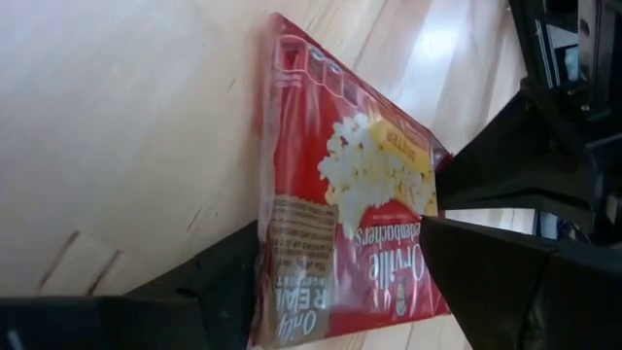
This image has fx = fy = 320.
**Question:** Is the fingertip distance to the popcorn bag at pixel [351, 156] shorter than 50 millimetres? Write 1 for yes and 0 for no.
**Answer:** 1

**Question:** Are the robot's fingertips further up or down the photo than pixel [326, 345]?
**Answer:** up

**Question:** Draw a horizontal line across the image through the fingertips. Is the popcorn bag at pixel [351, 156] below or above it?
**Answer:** above

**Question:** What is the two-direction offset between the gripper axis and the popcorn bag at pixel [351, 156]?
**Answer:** right: 4 millimetres; up: 22 millimetres

